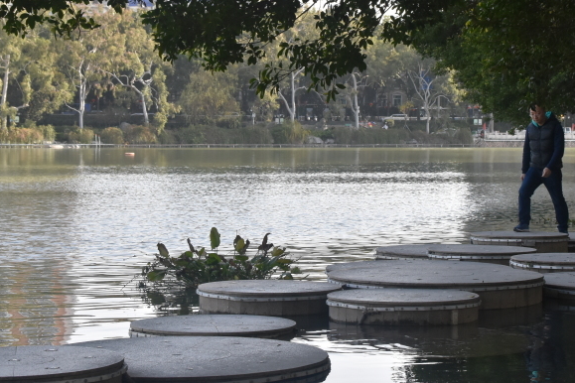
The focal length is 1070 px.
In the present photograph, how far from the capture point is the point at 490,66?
408 inches

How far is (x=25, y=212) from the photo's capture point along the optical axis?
20203 mm

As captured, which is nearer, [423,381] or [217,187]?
[423,381]

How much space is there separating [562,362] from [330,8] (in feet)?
15.6

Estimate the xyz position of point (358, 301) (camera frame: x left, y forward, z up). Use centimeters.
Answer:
(-51, 784, -80)

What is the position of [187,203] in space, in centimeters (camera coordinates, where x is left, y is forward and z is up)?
(209, 2256, -25)

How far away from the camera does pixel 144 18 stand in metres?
10.4

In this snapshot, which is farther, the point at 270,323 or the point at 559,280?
the point at 559,280

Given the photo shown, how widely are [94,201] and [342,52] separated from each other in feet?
46.2

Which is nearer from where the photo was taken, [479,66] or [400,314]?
[400,314]

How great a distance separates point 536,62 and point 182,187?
2011 centimetres

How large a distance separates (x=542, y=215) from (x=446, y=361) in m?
13.3

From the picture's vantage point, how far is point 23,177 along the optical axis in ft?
116

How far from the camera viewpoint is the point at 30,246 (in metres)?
14.2

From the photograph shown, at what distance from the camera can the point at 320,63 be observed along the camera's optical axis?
33.1 feet

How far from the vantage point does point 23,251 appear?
536 inches

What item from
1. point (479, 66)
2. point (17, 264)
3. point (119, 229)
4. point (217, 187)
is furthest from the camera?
point (217, 187)

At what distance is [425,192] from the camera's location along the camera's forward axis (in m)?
26.2

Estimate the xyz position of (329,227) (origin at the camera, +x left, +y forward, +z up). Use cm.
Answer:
(-65, 1671, -56)

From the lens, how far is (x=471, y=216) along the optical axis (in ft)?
62.0

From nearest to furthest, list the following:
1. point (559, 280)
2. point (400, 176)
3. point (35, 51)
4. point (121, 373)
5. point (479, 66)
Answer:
point (121, 373) < point (559, 280) < point (479, 66) < point (400, 176) < point (35, 51)

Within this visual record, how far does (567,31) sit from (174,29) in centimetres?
360

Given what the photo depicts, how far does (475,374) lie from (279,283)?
121 inches
